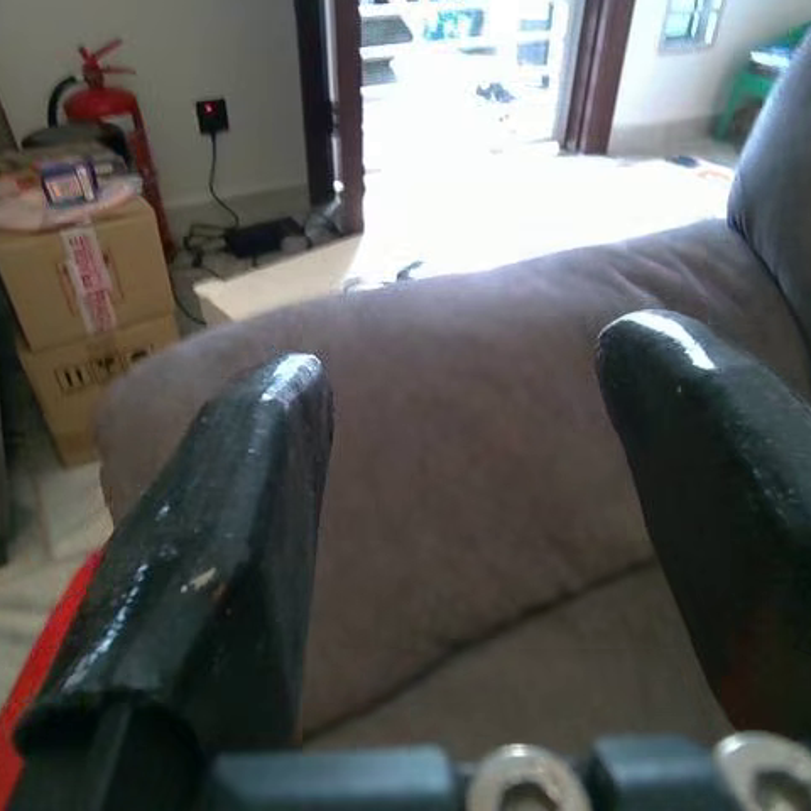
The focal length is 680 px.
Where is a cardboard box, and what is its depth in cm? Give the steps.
Position in the image: (81, 279)
Edge pixels: (69, 227), (93, 334)
Size in the image = √((93 - 69)² + (334 - 227)²) = 110 px
Physical size ≈ 16.8 cm
Depth = focal length · physical size / size in the image = 680 · 16.8 / 110 = 103.9 cm
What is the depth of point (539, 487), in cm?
44.1
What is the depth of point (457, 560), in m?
0.412
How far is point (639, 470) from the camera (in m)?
0.093
